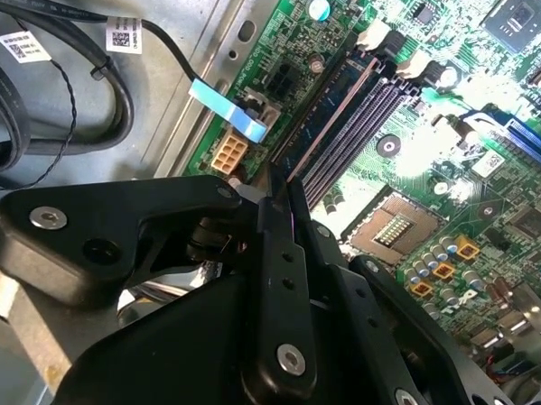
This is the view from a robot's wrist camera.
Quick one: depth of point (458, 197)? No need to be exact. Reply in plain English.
It's 20 cm away.
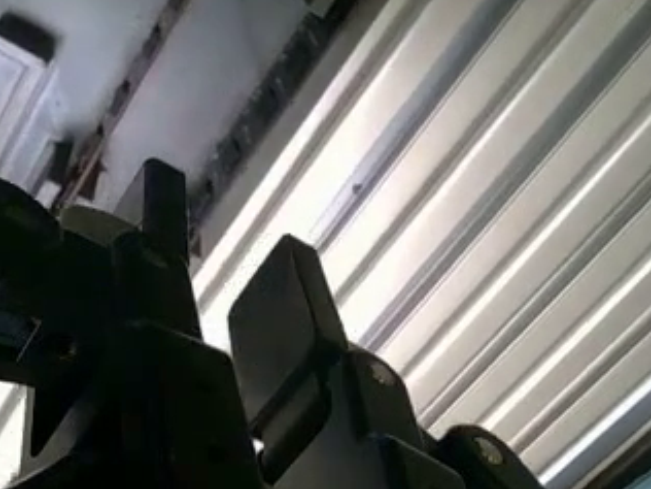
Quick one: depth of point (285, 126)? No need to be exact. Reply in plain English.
It's 24 cm away.
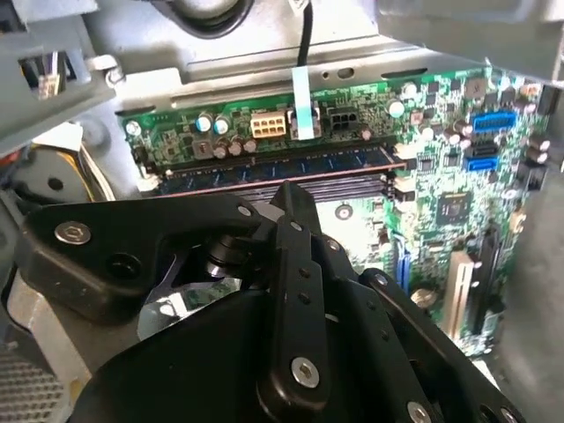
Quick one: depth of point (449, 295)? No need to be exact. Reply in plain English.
It's 26 cm away.
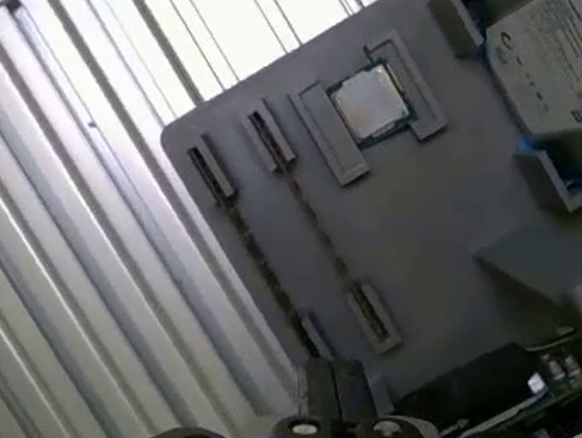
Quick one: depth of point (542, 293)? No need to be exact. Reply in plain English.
It's 27 cm away.
